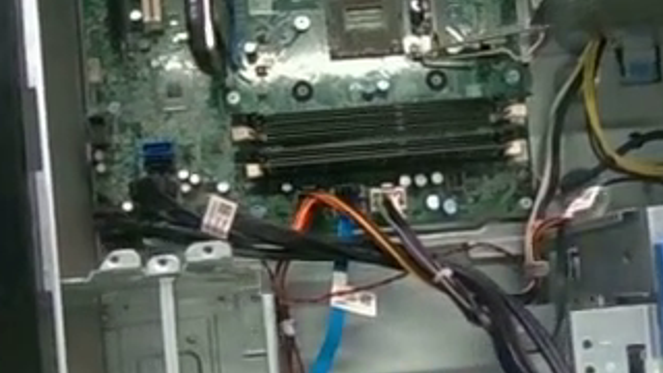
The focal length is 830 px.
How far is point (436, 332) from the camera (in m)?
0.469
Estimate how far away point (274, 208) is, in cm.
45.1
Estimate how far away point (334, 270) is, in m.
0.412
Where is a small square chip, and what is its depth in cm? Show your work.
Location: (363, 11)
Edge pixels: (328, 22), (402, 17)
Span in pixels = √((402 - 328)² + (22 - 17)²) = 74 px
Actual span ≈ 4.1 cm
Distance from the camera = focal length × actual span / span in pixels = 830 × 4.1 / 74 = 46.0 cm
